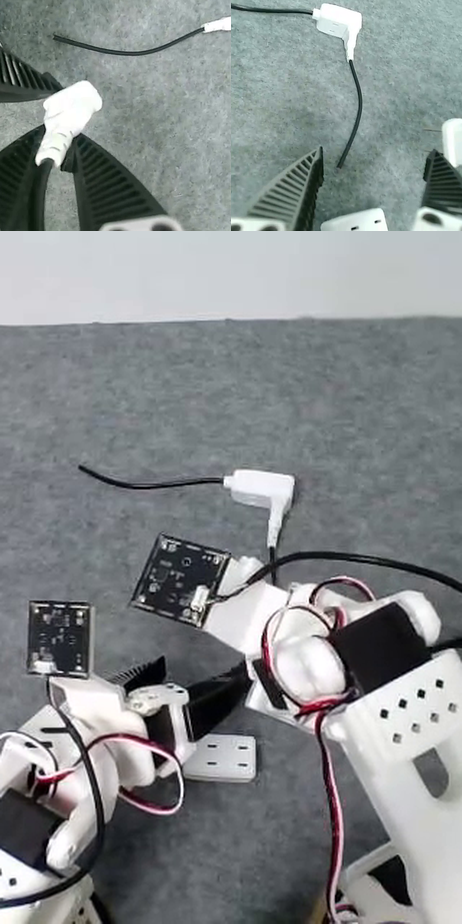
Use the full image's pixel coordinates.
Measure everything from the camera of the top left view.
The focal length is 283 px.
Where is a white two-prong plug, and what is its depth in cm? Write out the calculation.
Location: (70, 107)
Endpoints: (35, 156), (88, 82)
Apparent size = sqrt((88 - 35)^2 + (156 - 82)^2) = 91 px
Physical size: about 4.0 cm
Distance = focal length * physical size / apparent size = 283 * 4.0 / 91 = 12.4 cm
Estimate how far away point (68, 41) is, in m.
0.218
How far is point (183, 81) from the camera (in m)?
0.250
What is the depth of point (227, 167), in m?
0.279
